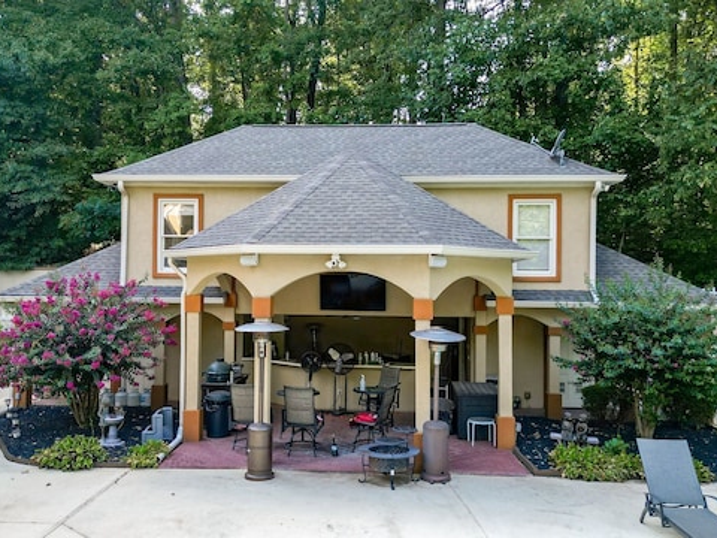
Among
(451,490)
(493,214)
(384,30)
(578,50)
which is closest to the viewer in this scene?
(451,490)

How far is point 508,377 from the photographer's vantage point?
1069cm

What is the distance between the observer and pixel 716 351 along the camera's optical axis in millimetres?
10131

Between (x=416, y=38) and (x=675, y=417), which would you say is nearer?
(x=675, y=417)

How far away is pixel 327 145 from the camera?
15141 mm

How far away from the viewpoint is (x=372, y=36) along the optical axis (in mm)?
26166

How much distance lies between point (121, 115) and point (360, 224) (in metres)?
19.4

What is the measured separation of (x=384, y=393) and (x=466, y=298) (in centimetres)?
291

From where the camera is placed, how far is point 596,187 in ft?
41.8

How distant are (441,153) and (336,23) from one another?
51.6ft

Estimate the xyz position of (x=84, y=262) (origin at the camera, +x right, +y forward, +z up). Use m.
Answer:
(-6.67, 14.66, 0.16)

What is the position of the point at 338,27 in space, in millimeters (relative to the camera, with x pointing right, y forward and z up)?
(-894, 26813, 10611)

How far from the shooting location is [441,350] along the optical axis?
9060 millimetres

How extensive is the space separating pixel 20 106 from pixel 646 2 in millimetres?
22802

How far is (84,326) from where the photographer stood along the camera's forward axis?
10.6 meters

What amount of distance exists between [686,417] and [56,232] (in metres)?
23.4

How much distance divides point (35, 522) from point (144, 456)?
241 centimetres

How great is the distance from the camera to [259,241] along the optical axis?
9.18 metres

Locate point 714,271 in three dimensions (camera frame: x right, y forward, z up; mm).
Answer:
(11142, 19404, -69)

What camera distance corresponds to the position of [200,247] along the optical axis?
1005 centimetres

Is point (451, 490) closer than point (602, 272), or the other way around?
point (451, 490)

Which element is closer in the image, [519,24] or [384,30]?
[519,24]

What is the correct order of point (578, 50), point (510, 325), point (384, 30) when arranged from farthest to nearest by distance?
point (384, 30) > point (578, 50) > point (510, 325)
